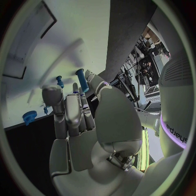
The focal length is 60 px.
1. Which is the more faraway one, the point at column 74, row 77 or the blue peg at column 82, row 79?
The point at column 74, row 77
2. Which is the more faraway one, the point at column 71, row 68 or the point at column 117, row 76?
The point at column 117, row 76
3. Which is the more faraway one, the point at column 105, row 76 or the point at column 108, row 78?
The point at column 108, row 78
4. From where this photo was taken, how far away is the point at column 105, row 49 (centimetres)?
11.4 centimeters
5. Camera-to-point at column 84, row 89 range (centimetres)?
11.6 centimeters
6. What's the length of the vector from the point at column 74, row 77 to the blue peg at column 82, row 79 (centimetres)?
3.7 centimeters
